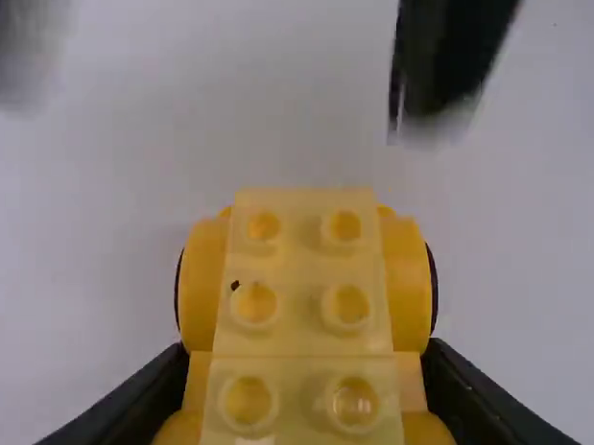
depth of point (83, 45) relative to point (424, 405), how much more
11.3 cm
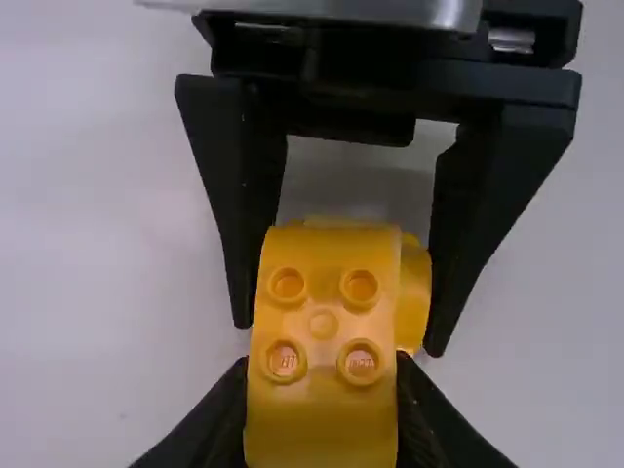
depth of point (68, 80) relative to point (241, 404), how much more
11.3 cm
